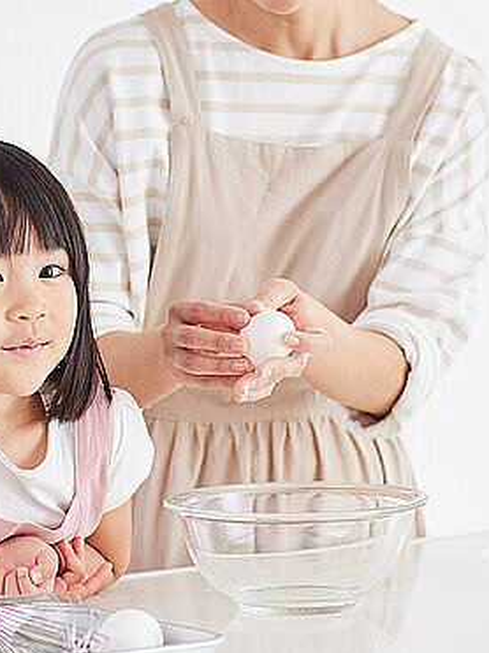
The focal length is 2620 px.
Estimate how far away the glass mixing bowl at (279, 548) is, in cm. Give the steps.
Opposite edges: (163, 502), (427, 502)
Real size: about 21.6 cm
Size in pixels = 427 - 163 = 264 px
Depth = focal length * real size / size in pixels = 2620 * 21.6 / 264 = 214.4 cm
